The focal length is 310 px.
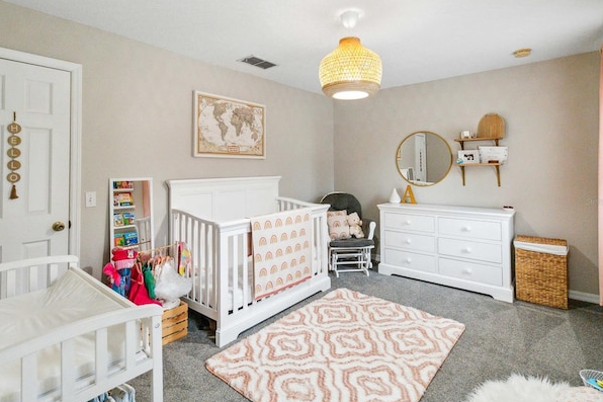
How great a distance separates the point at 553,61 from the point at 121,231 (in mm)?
4412

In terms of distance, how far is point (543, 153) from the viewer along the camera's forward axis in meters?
3.23

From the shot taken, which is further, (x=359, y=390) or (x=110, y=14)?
(x=110, y=14)

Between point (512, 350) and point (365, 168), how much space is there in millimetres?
2811

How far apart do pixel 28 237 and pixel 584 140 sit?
4.79 meters

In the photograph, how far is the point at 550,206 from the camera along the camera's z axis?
3223mm

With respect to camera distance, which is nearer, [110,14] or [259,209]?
[110,14]

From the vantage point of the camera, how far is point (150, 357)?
1.37 metres

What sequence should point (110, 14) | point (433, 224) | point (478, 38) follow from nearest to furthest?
point (110, 14) < point (478, 38) < point (433, 224)

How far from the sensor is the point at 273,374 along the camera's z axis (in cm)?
196

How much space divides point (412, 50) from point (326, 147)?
6.67 ft

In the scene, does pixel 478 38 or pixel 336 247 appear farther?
pixel 336 247

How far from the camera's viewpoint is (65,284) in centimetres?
178

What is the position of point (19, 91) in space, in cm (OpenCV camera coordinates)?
(-189, -73, 206)

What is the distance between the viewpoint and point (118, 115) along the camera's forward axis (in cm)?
254

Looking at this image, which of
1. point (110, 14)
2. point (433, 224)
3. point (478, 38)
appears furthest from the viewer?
point (433, 224)

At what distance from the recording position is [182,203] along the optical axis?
2.96 m

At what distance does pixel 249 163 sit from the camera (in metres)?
3.64

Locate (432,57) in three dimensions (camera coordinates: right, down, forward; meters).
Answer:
(1.29, -1.42, 3.07)

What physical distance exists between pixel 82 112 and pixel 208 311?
1.82 meters

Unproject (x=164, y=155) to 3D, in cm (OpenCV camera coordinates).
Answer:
(-127, -42, 286)

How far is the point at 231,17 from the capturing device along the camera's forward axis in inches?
88.6

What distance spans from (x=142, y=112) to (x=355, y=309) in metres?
2.60
